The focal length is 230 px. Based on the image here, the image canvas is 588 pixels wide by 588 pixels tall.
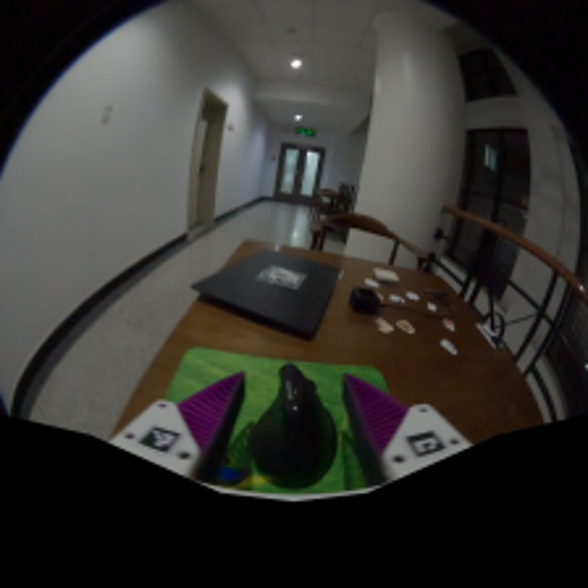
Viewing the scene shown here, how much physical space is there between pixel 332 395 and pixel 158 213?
2389 mm

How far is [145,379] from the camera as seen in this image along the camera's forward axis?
0.212m

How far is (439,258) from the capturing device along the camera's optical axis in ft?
5.230

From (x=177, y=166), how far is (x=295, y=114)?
3.956 meters

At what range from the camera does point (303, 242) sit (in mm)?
3424

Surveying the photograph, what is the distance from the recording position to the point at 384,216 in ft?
4.878

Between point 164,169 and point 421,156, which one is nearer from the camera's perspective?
point 421,156

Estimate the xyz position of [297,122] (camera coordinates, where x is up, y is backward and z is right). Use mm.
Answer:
(4664, -4977, 95)

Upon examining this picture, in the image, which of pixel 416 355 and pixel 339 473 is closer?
pixel 339 473

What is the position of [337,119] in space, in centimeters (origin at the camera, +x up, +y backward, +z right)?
(414.2, -423.4, 102.2)

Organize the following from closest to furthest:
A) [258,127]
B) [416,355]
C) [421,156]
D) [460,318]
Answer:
1. [416,355]
2. [460,318]
3. [421,156]
4. [258,127]

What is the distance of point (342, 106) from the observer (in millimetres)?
3266

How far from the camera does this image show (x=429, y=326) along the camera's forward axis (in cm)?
41.1

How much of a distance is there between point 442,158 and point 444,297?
124.6cm

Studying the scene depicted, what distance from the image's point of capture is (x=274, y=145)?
591.1cm

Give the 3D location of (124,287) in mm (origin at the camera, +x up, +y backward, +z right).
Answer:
(50, -1610, -1492)

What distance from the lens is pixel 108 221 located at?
124.0 cm

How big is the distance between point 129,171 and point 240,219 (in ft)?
9.933

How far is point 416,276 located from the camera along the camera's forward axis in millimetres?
667

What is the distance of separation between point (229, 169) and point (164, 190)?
83.64 inches

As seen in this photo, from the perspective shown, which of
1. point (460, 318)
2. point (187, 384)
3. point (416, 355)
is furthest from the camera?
point (460, 318)

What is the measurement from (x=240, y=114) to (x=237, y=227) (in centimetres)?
216.7

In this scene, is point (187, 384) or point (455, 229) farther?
point (455, 229)
